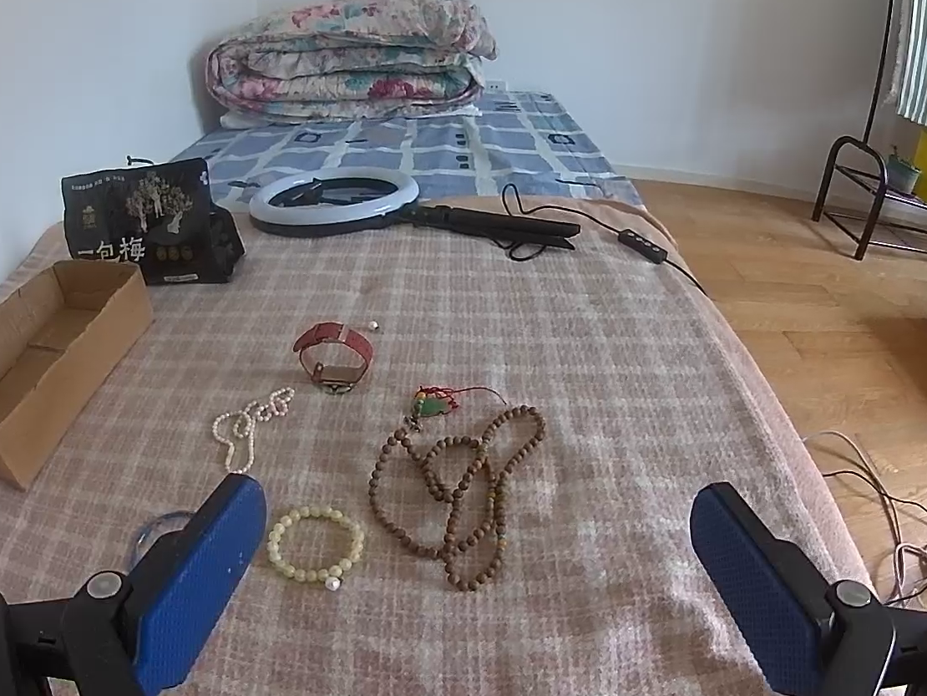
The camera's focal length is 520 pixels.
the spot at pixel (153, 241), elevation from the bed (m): 0.058
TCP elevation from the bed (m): 0.180
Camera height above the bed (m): 0.286
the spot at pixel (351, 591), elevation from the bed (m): 0.000
